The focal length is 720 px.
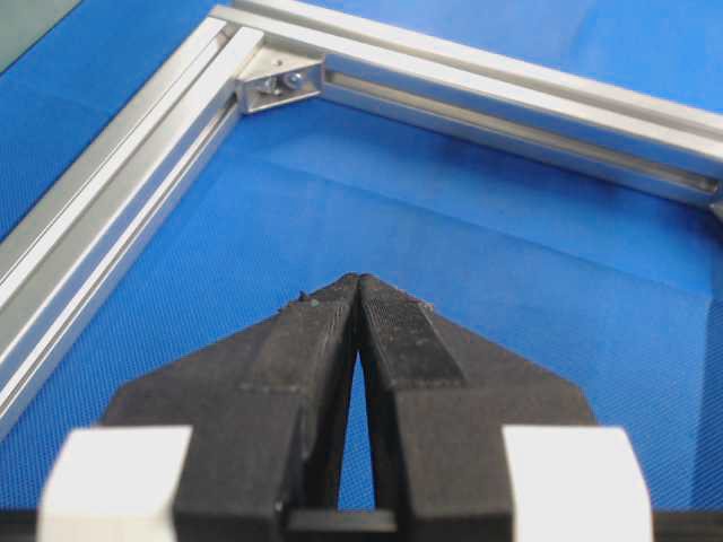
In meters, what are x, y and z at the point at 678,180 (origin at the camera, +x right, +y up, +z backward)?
(0.129, 0.034, -0.281)

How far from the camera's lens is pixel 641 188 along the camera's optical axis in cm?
28.7

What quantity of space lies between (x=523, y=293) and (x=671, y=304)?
5.3cm

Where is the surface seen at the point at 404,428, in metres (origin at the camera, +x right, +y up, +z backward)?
(0.005, -0.016, -0.070)

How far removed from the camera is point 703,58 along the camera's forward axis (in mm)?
354

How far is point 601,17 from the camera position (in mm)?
372

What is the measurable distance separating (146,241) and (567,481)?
22.0cm

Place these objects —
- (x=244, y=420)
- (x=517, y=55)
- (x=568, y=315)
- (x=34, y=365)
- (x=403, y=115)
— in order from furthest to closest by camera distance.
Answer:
(x=517, y=55) → (x=403, y=115) → (x=568, y=315) → (x=34, y=365) → (x=244, y=420)

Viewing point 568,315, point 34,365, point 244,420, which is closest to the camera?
point 244,420

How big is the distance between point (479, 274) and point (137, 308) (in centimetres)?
12.1

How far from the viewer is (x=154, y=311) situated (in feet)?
0.804

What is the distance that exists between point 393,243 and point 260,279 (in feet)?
0.169

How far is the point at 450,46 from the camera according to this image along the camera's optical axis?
0.297m

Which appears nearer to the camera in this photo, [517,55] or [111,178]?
[111,178]

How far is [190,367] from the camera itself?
8.5 cm

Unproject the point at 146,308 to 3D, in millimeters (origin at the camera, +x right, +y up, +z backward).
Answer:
(-69, -15, -245)

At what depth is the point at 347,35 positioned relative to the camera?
1.005 ft

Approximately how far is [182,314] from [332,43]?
13.1cm

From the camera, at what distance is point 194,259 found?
260 millimetres

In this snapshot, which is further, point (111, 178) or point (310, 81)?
point (310, 81)

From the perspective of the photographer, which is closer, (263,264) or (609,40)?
(263,264)

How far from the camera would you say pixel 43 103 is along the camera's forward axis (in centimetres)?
30.8

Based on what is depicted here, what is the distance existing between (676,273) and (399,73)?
0.431 feet
